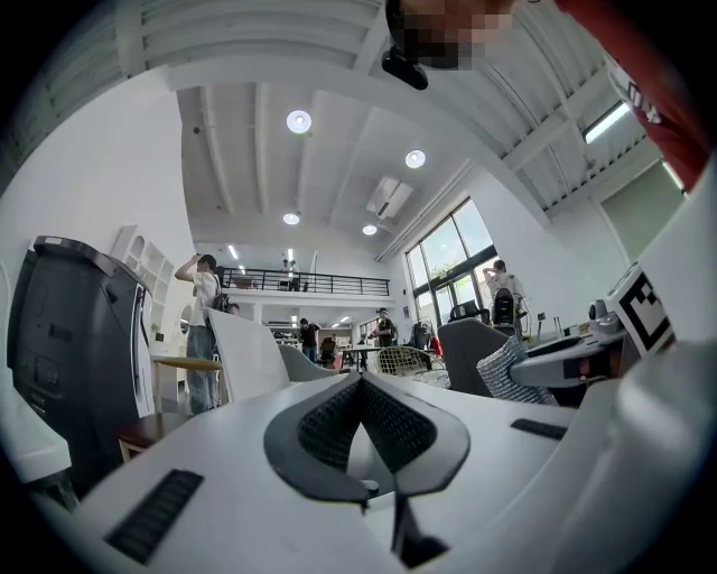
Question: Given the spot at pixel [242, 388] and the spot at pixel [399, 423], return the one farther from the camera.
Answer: the spot at pixel [242, 388]

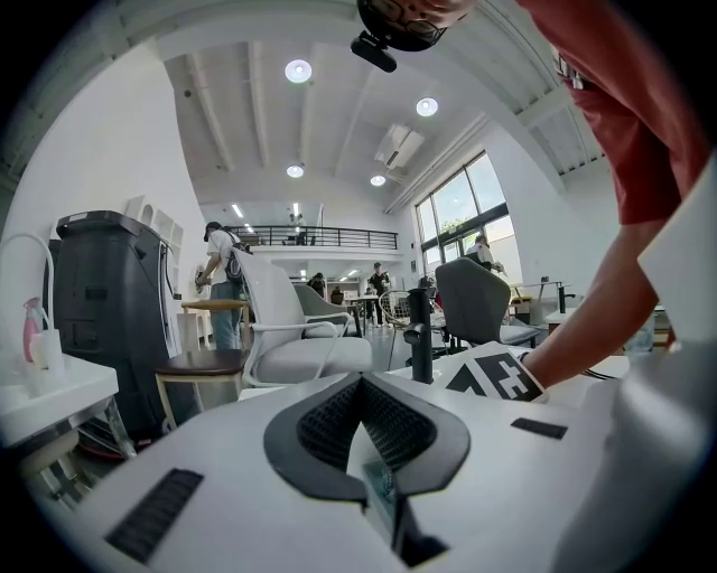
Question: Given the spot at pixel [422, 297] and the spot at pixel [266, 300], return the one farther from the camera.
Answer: the spot at pixel [266, 300]

